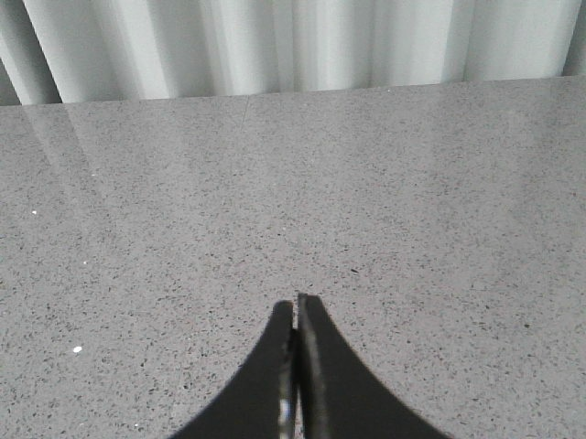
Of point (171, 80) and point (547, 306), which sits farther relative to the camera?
point (171, 80)

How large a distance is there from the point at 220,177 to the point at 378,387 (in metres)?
0.42

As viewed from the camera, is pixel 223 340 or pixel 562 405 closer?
pixel 562 405

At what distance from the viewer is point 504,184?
17.53 inches

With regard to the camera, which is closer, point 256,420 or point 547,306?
point 256,420

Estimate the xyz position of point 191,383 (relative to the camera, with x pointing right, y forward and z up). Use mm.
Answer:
(-64, 295, -114)

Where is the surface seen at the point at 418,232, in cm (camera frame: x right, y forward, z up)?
(11.3, 39.7, -2.1)

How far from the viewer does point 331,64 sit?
2.071 ft

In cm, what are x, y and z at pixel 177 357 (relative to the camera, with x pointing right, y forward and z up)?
(-7.8, 31.1, -10.2)

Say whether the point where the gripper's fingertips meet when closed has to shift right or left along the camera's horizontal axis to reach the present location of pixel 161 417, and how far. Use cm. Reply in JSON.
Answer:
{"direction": "left", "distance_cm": 8.2}

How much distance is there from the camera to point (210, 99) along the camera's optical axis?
64.4 cm

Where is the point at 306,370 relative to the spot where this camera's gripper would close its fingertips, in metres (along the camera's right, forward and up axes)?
(0.000, -0.028, 0.000)

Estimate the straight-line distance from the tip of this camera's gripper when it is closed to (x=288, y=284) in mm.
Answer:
243

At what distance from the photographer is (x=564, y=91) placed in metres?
0.60

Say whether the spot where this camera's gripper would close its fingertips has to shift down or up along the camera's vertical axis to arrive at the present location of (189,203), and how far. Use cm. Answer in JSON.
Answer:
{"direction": "up", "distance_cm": 3.7}

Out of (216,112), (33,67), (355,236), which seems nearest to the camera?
(355,236)

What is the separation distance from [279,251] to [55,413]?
19.6cm

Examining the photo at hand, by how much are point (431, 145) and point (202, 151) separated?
26.3cm

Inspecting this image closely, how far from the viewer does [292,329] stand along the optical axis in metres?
0.10

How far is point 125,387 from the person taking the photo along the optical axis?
29.6cm

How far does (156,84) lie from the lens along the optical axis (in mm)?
651

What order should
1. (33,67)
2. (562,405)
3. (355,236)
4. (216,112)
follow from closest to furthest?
(562,405) → (355,236) → (216,112) → (33,67)

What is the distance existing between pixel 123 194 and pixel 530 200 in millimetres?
399

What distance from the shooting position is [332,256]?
1.245 feet

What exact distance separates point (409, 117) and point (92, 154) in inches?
15.35

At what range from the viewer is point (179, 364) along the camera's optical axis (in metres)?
0.31

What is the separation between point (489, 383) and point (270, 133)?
36.8 cm
